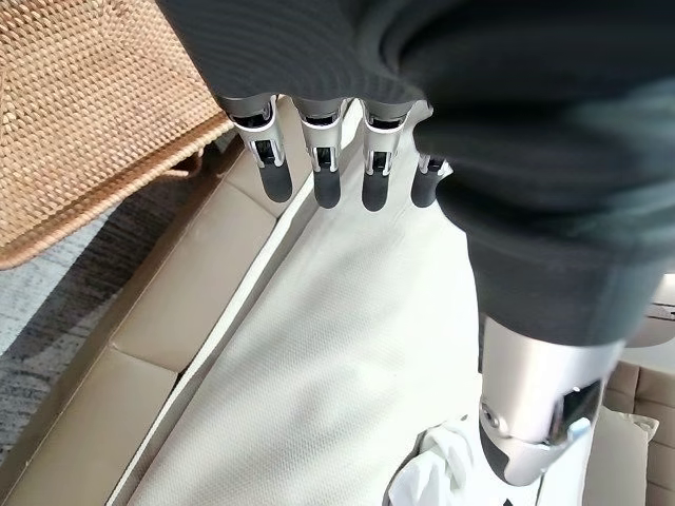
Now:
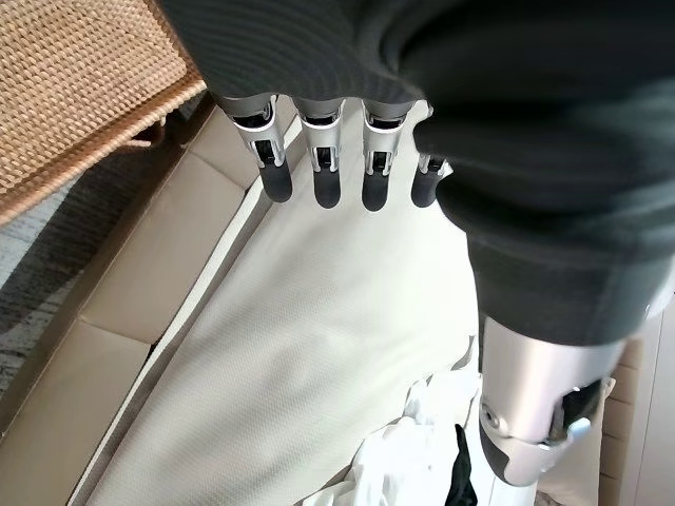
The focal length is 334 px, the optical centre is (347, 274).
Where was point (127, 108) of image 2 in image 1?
[167, 139]
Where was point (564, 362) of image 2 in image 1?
on the gripper
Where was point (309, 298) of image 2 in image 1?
[340, 329]
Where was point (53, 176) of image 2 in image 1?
[93, 204]
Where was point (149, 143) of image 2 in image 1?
[186, 173]
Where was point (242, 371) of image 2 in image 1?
[269, 405]
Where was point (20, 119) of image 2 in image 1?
[66, 149]
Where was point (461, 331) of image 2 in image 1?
hidden
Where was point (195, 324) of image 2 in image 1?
[223, 352]
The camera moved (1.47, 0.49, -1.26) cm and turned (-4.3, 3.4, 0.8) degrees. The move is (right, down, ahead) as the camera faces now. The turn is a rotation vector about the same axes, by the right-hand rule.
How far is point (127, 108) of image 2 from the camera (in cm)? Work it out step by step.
Match in image 1: (167, 139)
Lens distortion: small
With the camera's turn undone = (167, 139) rotated by (4.3, -3.4, -0.8) degrees = (131, 106)
Disparity in x = 131 - 127 = 4 px, too small to triangulate
Estimated depth: about 42.1 cm
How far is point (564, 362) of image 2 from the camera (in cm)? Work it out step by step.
Match in image 1: it moves with the camera, so can't triangulate
Estimated depth: about 6.9 cm
